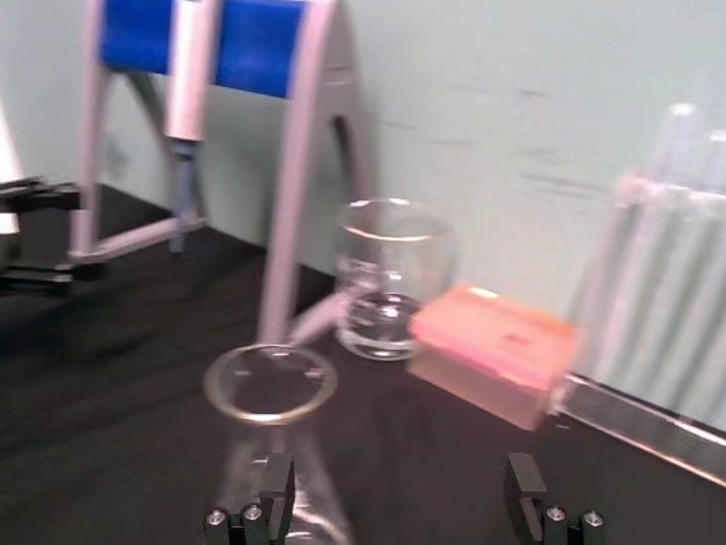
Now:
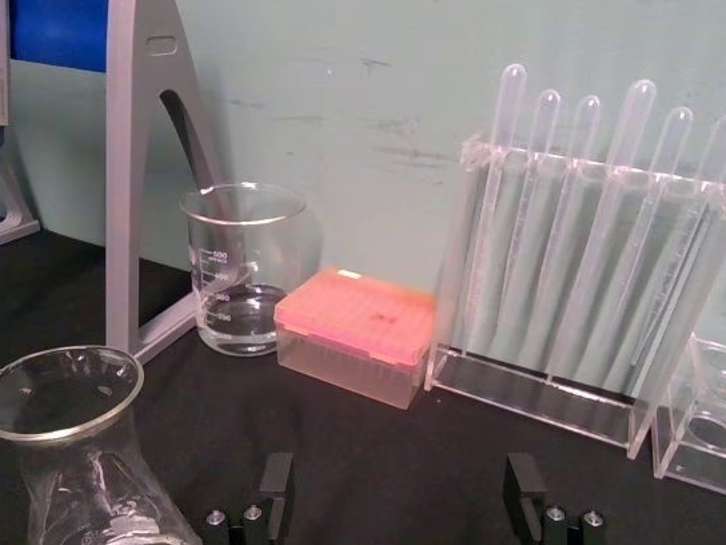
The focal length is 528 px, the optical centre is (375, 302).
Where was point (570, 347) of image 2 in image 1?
[711, 392]
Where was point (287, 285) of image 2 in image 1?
[423, 297]
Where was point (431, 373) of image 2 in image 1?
[559, 399]
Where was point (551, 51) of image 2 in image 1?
[724, 88]
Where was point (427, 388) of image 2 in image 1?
[552, 412]
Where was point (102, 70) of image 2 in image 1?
[285, 96]
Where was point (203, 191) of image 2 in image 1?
[354, 204]
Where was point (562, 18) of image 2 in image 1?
out of view
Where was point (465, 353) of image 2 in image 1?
[594, 383]
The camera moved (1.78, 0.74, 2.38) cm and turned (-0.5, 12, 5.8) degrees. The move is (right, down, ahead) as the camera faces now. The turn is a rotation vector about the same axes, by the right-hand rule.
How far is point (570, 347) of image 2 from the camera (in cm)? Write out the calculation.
Same point in image 1: (711, 392)
Lens distortion: small
Without the rotation = (711, 392) rotated by (0.5, -12, -5.8) degrees = (578, 353)
Disparity in x = 578 − 570 = 8 px, too small to triangulate
Depth by eye ≈ 41.3 cm
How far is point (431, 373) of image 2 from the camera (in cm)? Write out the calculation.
Same point in image 1: (559, 399)
Lens distortion: small
Without the rotation = (559, 399) rotated by (0.5, -12, -5.8) degrees = (450, 377)
Disparity in x = 450 − 431 = 19 px
Pixels from centre = 450 − 375 = 75 px
Depth = (focal length × move right − pixels from centre × move ahead) ÷ disparity = (528 × 1.78 − 75 × 2.38) ÷ 19 = (939.84 − 178.5) ÷ 19 = 761.34 ÷ 19 = 40.1 cm
